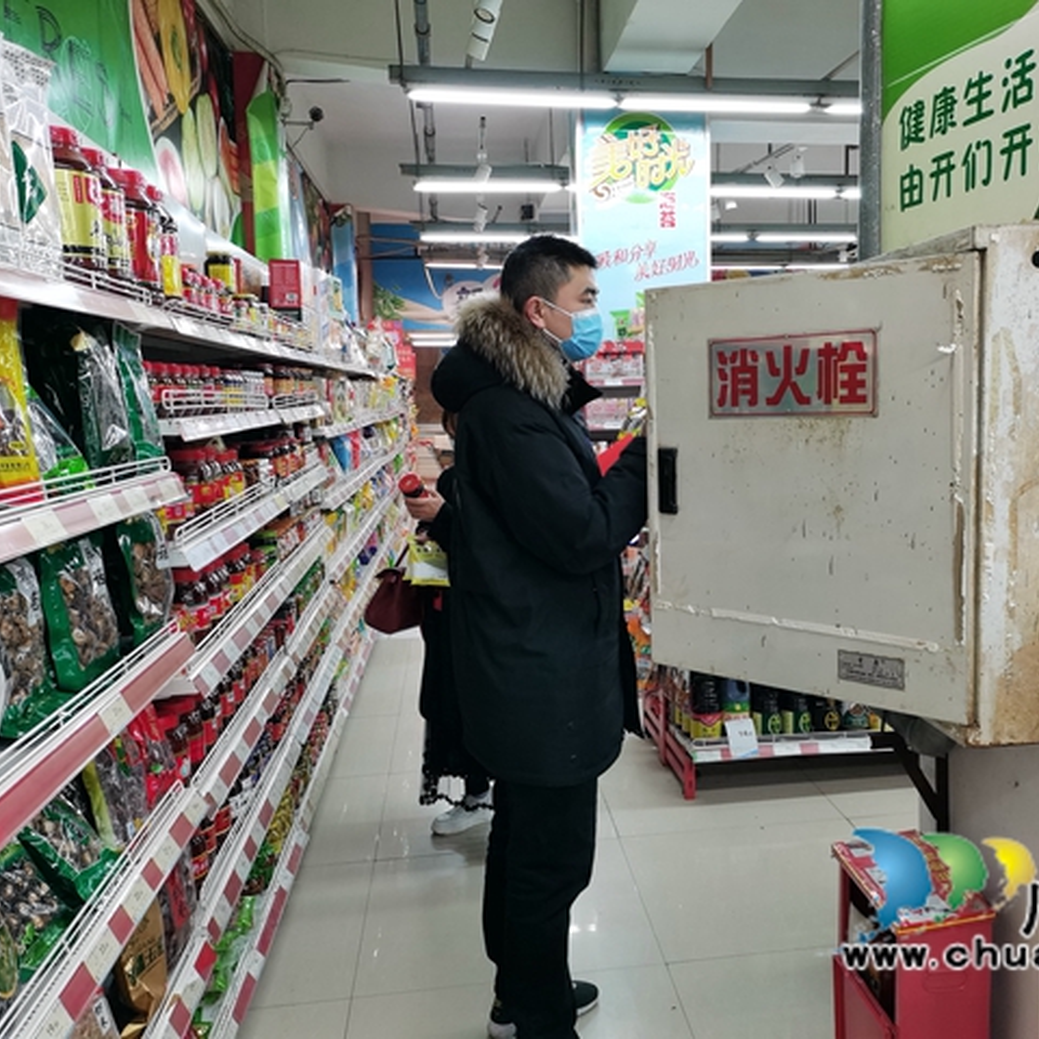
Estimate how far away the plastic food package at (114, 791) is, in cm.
171.6
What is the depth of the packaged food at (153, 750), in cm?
221.7
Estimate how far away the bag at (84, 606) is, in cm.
190.0
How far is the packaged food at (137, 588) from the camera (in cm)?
218.8
